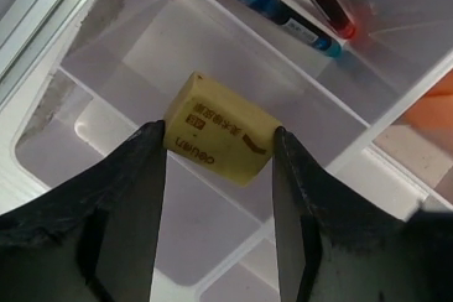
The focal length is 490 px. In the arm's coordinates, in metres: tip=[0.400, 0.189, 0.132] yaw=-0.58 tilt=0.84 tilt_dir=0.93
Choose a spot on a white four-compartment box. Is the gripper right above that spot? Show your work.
White four-compartment box: at (156, 27)
Spot straight below the gripper: (217, 139)
Error right in the image: about -0.030 m
Error up in the image: about 0.042 m
Image right, in the arm's axes = (cos(yaw), sin(yaw)) = (cos(-0.58), sin(-0.58)) = (0.836, -0.548)
Image up, in the arm's axes = (-sin(yaw), cos(yaw)) = (0.548, 0.836)
Move = error right * image right + error up * image up = -0.030 * (0.836, -0.548) + 0.042 * (0.548, 0.836) = (-0.002, 0.052) m
Goal = tip + move = (0.400, 0.189) + (-0.002, 0.052) = (0.398, 0.241) m
Length of the move = sqrt((-0.002)^2 + 0.052^2) = 0.052 m
Lined up (within 0.02 m)? 0.052 >= 0.02, so no
